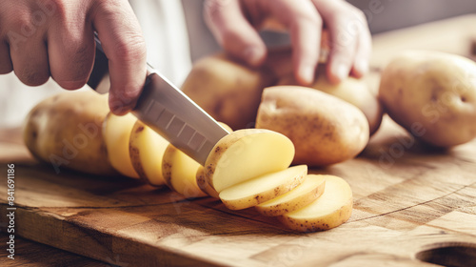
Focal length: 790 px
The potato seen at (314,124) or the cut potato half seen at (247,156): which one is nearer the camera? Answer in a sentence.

Comparing the potato seen at (314,124) and the cut potato half seen at (247,156), the smaller distance from the camera belongs to the cut potato half.

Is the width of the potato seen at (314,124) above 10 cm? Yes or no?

No

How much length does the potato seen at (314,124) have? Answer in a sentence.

The overall length of the potato seen at (314,124) works out to 8.6 cm.

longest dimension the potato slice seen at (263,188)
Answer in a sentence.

The overall length of the potato slice seen at (263,188) works out to 5.8 cm.

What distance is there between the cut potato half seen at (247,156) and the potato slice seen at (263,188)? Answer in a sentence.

The distance from the cut potato half seen at (247,156) to the potato slice seen at (263,188) is 2.6 cm.

